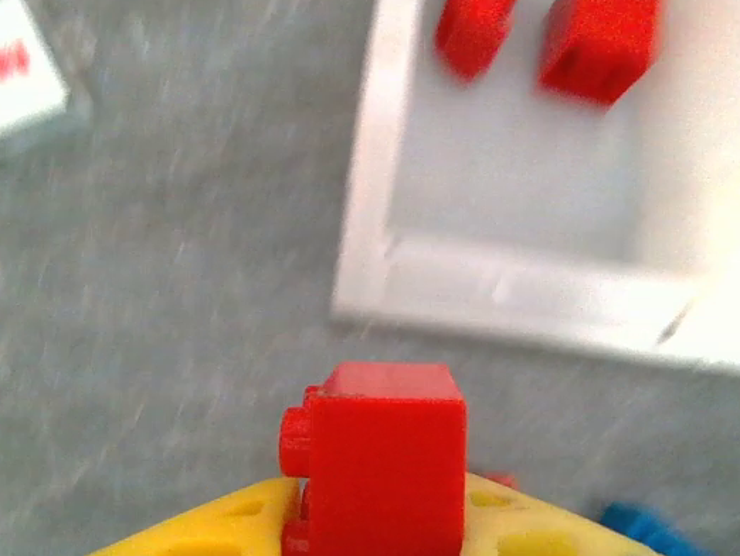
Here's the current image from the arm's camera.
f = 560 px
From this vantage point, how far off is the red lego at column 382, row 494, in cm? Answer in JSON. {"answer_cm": 6.7}
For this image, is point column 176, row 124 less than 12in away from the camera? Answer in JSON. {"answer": true}
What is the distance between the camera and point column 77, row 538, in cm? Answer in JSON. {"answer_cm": 17.2}
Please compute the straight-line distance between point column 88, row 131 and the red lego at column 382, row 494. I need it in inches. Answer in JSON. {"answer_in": 7.4}
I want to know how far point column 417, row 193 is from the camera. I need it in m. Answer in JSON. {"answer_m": 0.208}
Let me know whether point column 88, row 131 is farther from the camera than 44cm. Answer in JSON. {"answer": false}
